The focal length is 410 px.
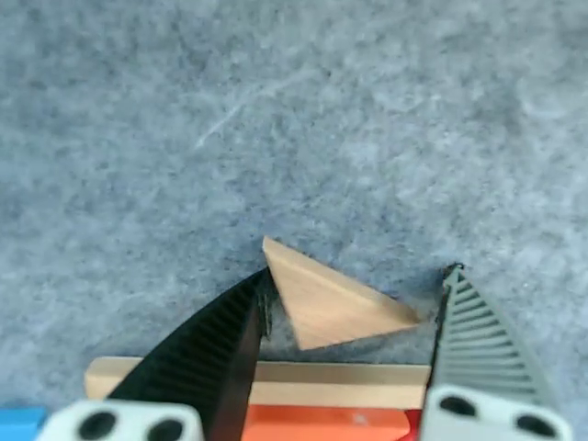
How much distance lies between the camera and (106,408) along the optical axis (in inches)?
2.90

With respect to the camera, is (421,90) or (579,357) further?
(579,357)

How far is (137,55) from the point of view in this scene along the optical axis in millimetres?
94

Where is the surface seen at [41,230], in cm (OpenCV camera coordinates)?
(-6.8, 0.2, 11.2)

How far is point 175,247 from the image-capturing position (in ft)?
0.374

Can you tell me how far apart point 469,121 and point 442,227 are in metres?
0.028

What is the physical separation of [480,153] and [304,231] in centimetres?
4.8

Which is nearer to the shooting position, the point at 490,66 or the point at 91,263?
the point at 490,66

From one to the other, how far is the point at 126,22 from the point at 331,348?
10.2 centimetres

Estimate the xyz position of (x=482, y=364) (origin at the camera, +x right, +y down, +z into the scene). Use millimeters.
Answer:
(39, 29, 85)

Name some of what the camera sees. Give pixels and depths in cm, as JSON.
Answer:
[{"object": "tray", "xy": [276, 383], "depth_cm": 12.2}, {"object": "wooden triangle", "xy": [321, 308], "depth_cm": 11.0}]

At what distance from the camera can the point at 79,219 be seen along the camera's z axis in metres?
0.111

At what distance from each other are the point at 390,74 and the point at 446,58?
0.012m

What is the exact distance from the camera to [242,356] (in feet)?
0.322

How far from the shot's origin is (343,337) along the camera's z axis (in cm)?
11.2

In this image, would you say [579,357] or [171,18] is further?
[579,357]

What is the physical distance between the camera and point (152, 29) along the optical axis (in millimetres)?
92

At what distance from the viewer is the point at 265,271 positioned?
11.5 cm
